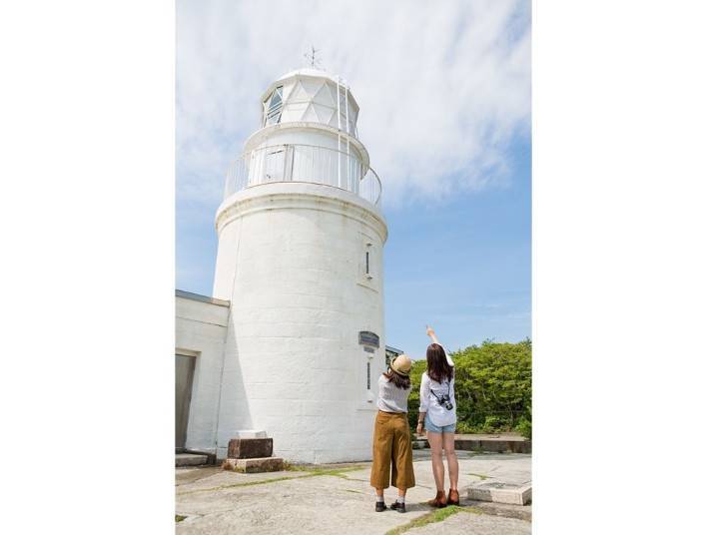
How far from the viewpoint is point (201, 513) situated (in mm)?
3784

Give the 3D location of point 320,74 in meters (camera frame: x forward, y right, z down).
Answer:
(12.20, -0.95, -4.99)

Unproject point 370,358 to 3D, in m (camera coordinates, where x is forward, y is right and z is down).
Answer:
(9.66, 0.29, 1.87)

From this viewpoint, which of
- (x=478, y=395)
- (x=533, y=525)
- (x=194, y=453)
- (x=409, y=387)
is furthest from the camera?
(x=478, y=395)

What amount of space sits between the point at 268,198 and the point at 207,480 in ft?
17.6

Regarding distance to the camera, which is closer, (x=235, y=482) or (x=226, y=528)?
(x=226, y=528)

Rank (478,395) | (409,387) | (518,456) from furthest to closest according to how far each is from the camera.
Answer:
(478,395) → (518,456) → (409,387)

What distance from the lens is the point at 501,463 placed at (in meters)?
8.88

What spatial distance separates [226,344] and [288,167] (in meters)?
3.98

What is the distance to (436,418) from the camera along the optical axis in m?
4.27

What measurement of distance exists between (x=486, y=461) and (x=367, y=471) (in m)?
3.26

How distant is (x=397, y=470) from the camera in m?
4.05

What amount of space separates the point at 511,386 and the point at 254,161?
11.6 m

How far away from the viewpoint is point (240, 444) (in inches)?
282

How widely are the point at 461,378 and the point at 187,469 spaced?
1256cm

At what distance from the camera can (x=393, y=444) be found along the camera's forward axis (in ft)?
13.5

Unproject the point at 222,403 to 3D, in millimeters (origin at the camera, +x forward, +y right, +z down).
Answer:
(8981, -2568, 2595)

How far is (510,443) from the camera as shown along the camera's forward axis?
1246 centimetres

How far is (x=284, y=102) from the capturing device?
12.0 metres

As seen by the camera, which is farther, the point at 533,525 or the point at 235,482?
the point at 235,482

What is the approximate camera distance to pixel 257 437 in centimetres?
765

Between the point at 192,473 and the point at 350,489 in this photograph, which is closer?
the point at 350,489

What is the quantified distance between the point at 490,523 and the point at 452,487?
2.18ft
